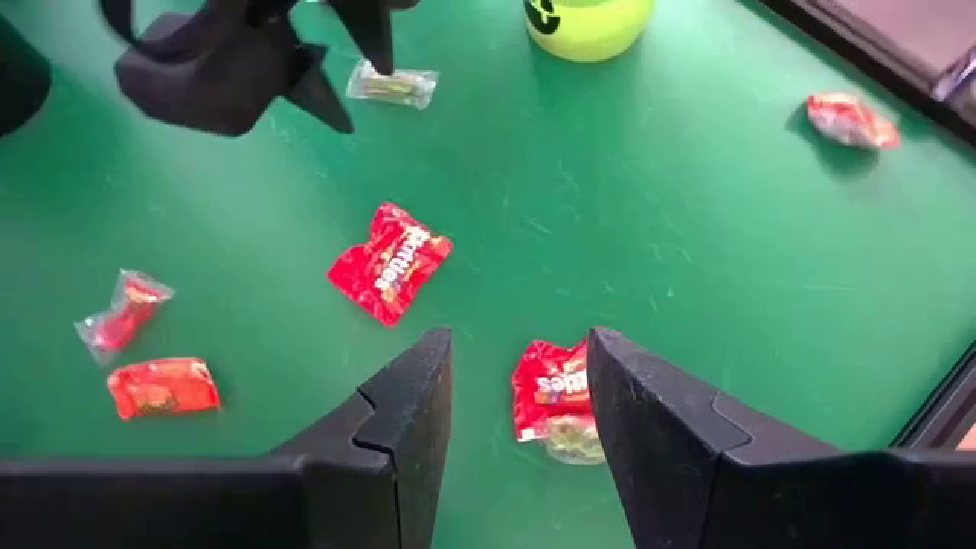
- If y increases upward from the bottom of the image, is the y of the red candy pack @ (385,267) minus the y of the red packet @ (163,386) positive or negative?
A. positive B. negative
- A
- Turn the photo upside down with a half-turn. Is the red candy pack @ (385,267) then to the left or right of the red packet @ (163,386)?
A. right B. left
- B
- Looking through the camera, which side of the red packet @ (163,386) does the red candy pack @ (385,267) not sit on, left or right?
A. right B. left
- B
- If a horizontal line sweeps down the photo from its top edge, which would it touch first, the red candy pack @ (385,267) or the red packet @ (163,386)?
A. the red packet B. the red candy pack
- B
